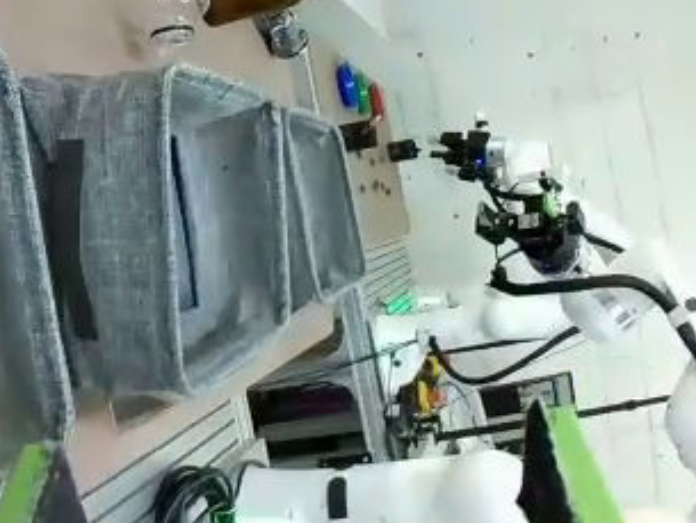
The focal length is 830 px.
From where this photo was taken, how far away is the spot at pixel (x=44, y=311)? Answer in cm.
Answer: About 40 centimetres
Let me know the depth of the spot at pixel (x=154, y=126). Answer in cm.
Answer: About 49 centimetres
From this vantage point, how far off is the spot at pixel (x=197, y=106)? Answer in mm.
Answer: About 626 millimetres
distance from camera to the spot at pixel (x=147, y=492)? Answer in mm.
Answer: About 894 millimetres
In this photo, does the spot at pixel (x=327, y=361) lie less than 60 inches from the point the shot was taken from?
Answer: No
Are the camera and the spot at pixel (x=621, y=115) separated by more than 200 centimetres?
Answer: Yes
